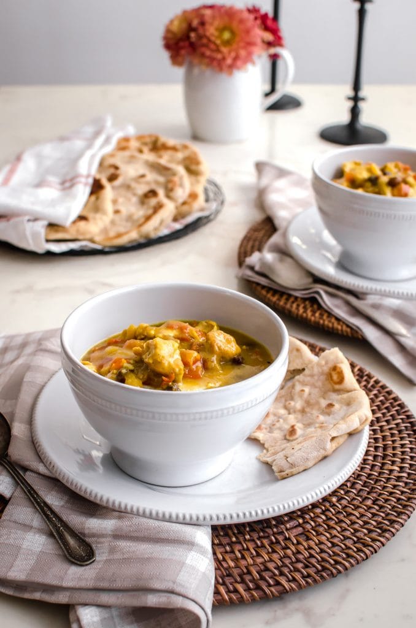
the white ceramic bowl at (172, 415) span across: 13 cm
